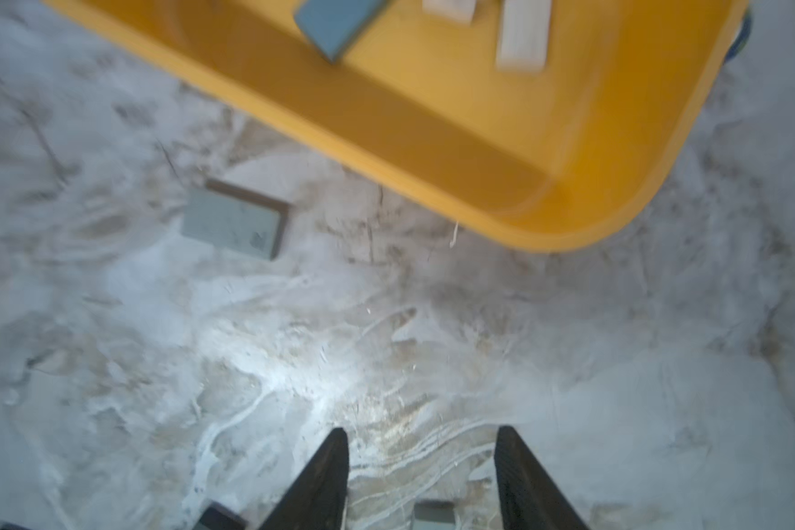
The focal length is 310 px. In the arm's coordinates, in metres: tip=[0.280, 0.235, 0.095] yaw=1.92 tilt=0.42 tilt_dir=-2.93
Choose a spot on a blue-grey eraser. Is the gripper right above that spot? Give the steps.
Blue-grey eraser: pixel (331, 21)
Where the gripper would land: (417, 357)
Gap right in the picture ≈ -0.042 m
Gap up in the picture ≈ 0.157 m
Picture right, in the arm's axes = (cos(yaw), sin(yaw)) = (cos(1.92), sin(1.92)) = (-0.342, 0.940)
Picture up, in the arm's axes = (-sin(yaw), cos(yaw)) = (-0.940, -0.342)
Move = gap right · picture right + gap up · picture up = -0.042 · (-0.342, 0.940) + 0.157 · (-0.940, -0.342) = (-0.133, -0.093) m
Target = tip + move = (0.280, 0.235) + (-0.133, -0.093) = (0.147, 0.142) m
Distance to move = √((-0.133)² + (-0.093)²) = 0.162 m
Lined up (within 0.02 m)? 0.162 ≥ 0.02, so no
